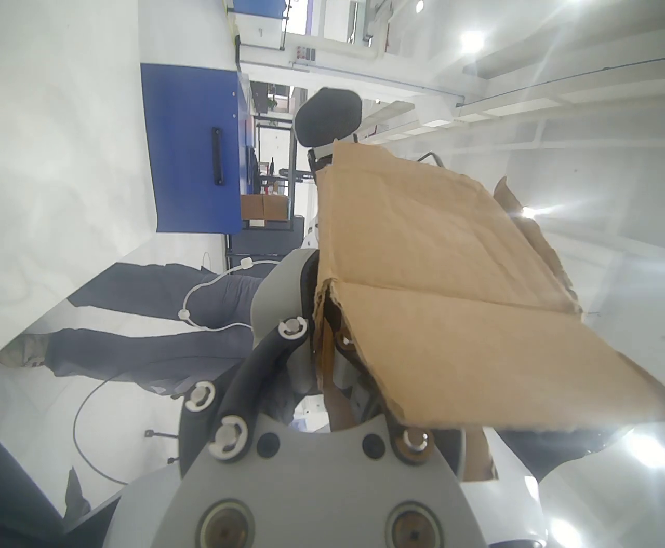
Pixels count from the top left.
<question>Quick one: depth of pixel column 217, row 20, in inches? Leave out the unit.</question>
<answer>153.6</answer>
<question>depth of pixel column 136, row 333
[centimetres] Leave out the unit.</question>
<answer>166.0</answer>
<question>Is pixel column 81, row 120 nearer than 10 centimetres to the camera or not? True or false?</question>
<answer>false</answer>
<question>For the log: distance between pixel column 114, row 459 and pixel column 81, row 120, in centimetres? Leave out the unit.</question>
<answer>194.7</answer>
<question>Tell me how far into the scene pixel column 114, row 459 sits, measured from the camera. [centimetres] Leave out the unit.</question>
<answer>139.2</answer>
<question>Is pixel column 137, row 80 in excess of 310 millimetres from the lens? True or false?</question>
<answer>true</answer>
